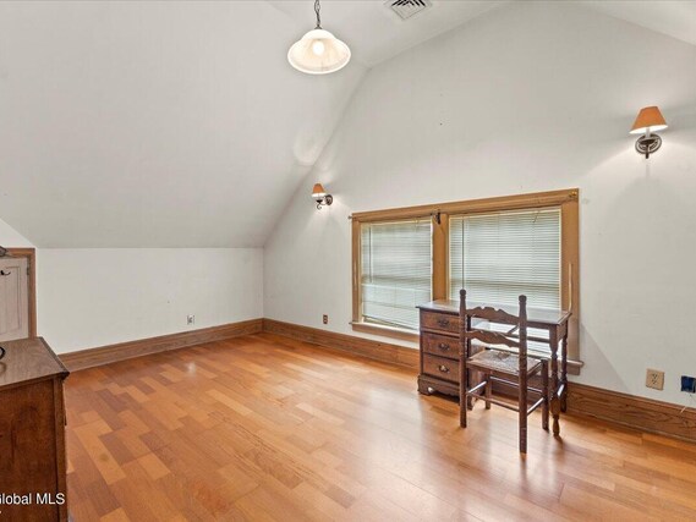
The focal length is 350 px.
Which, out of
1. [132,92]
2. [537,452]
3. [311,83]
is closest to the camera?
[537,452]

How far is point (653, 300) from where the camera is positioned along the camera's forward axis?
248 centimetres

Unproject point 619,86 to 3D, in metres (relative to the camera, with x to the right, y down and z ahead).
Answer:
(1.88, -1.22, 2.55)

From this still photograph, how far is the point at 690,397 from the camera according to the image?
236cm

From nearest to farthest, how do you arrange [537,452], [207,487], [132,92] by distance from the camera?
[207,487], [537,452], [132,92]

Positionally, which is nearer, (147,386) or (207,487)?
(207,487)

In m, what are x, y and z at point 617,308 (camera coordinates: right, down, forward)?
(1.90, 0.34, 2.60)

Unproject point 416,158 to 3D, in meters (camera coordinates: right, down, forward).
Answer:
(0.68, -1.04, 3.62)

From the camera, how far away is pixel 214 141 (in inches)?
140

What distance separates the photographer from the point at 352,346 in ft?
13.8

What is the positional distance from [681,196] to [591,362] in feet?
4.13

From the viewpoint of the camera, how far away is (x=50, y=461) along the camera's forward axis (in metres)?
1.36

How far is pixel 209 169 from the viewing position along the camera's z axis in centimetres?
379

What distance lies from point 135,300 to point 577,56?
16.2 feet

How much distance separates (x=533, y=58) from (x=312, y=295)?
3378mm

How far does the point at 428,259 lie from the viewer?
3.61m

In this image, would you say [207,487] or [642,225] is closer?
[207,487]

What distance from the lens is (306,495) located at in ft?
5.91

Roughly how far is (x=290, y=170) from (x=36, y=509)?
3843mm

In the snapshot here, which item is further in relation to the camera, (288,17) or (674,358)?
(288,17)

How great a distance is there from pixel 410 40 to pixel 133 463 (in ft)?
13.5

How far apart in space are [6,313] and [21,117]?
6.32 ft

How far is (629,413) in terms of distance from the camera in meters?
2.53
